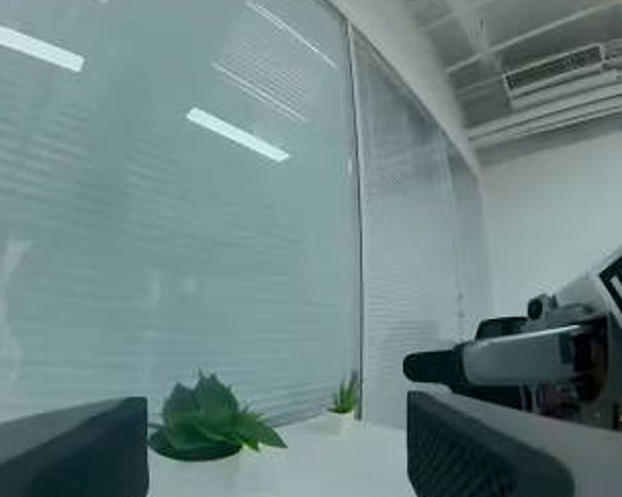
camera-to-spot at 262,185 distance (centimeters): 70.0
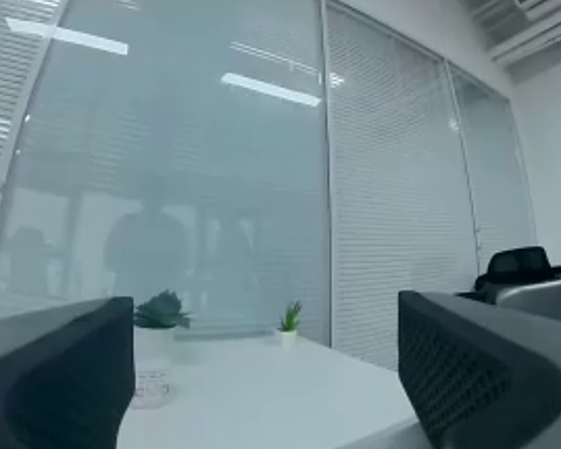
camera-to-spot at 416,78 distance (centimeters): 158.1
